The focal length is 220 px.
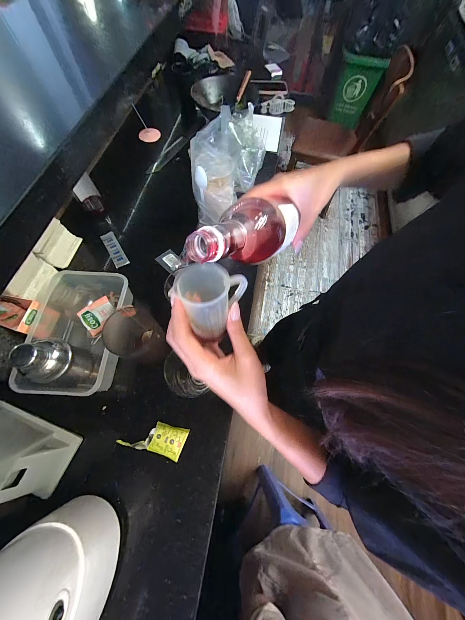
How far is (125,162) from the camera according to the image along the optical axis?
2.660ft

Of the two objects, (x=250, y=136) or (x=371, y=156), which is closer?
(x=371, y=156)

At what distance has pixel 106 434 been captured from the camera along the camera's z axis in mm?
437

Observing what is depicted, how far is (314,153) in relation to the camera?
4.529ft

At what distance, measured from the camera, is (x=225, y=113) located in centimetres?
65.4

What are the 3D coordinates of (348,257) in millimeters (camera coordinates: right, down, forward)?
(868, -395, 1664)

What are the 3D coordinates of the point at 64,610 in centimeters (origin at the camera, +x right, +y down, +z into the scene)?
(-18.6, 33.3, 24.6)

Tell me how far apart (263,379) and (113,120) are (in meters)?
0.936

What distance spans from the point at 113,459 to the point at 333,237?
1.863 metres

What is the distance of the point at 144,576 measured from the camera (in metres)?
0.361

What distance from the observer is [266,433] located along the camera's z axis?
0.252 m

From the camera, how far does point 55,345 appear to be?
1.339 ft

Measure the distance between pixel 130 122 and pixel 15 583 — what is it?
1.061m

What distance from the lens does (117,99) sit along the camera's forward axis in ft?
2.289

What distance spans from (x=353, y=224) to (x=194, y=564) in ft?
6.700

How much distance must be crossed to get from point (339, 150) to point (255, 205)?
1.511 meters

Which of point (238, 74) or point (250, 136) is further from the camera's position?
point (238, 74)

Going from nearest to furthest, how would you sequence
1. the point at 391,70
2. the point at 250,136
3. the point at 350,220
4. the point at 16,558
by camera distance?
the point at 16,558, the point at 250,136, the point at 391,70, the point at 350,220

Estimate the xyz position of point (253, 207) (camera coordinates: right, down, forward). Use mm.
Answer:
(24, -118, 257)

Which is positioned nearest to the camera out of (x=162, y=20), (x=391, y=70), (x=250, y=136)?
(x=250, y=136)

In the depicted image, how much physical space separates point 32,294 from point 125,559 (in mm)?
547

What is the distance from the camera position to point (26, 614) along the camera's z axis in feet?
0.740

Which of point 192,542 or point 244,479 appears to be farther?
point 244,479
